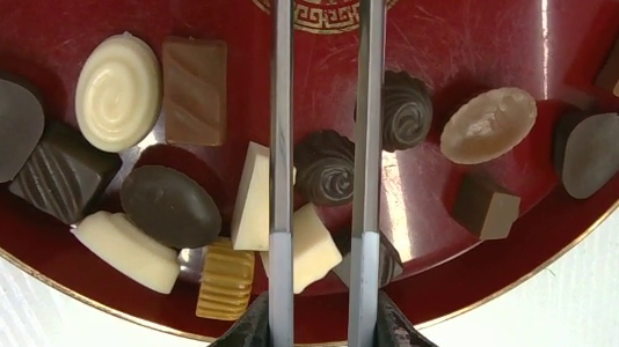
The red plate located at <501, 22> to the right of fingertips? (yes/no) yes
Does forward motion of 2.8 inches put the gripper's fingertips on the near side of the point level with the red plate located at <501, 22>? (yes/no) yes
